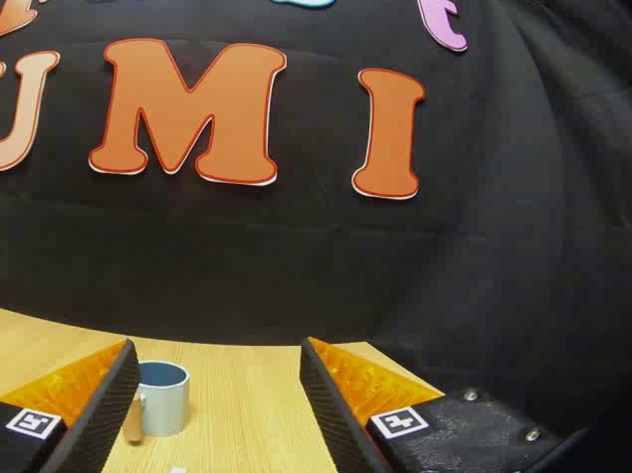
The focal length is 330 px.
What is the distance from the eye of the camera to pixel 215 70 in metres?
0.47

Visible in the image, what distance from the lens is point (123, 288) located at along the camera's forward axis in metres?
0.52

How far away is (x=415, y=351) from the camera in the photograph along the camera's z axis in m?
0.66

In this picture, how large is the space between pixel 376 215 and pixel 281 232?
0.622 ft

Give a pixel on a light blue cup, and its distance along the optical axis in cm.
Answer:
[162,396], 26.6 cm

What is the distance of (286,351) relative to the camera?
0.62m

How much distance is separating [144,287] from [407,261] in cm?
53.0

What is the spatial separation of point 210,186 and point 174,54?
294mm

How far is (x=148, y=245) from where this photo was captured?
1.700ft

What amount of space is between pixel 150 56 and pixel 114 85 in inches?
3.69

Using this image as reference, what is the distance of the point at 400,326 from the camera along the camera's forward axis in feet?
2.26

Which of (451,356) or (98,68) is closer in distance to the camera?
(98,68)

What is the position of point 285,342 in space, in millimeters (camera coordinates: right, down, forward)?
(-52, 252, 637)

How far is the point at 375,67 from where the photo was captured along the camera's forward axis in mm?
558

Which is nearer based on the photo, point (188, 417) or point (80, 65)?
point (188, 417)

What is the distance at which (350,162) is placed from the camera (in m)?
0.58

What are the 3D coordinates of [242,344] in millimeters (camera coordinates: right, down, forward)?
(-137, 255, 613)
